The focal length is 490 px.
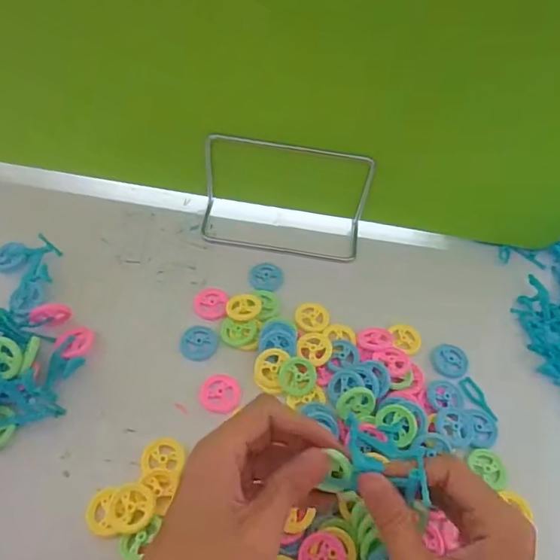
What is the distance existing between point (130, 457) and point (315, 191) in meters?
0.29

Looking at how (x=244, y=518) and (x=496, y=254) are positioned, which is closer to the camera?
(x=244, y=518)

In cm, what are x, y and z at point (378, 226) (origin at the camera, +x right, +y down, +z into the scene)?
(9.9, -5.3, 49.4)

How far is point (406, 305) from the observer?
1.611 ft

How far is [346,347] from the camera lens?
40.3 cm

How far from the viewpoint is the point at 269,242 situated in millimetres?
482

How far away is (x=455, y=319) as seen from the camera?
0.49 meters

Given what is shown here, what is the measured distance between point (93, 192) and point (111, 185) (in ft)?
0.06

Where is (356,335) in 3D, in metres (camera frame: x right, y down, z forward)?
(0.064, 0.046, 0.414)

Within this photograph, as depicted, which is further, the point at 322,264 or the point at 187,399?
the point at 322,264

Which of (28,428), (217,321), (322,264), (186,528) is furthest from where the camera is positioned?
(322,264)

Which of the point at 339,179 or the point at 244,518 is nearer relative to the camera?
the point at 244,518

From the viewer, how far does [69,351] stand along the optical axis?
14.87 inches

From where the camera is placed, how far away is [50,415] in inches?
14.01

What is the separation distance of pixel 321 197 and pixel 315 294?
0.10 meters

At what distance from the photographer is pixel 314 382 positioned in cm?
38.2

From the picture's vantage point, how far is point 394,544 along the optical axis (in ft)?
0.80

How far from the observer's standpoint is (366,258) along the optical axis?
1.590 feet

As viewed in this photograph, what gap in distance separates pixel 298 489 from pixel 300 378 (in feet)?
0.42

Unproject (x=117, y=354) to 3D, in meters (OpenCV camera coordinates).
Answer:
(-0.129, 0.059, 0.389)

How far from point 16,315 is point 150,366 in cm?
11.4

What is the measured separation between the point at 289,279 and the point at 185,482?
25.7 cm

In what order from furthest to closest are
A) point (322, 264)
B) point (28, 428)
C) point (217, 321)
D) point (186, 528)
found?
point (322, 264), point (217, 321), point (28, 428), point (186, 528)
